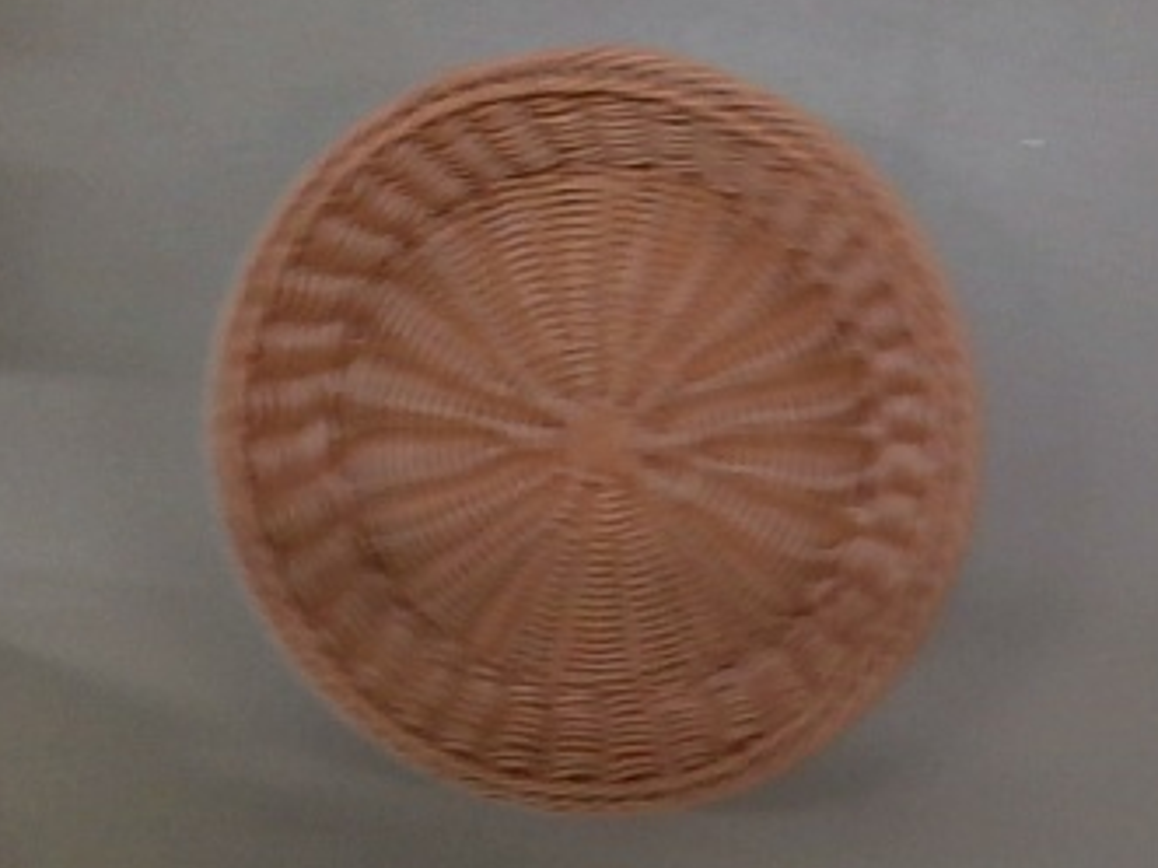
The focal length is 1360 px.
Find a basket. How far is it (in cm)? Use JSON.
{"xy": [592, 428], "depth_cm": 56.1}
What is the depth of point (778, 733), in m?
0.547
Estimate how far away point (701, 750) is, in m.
0.556
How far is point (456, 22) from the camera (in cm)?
54.0
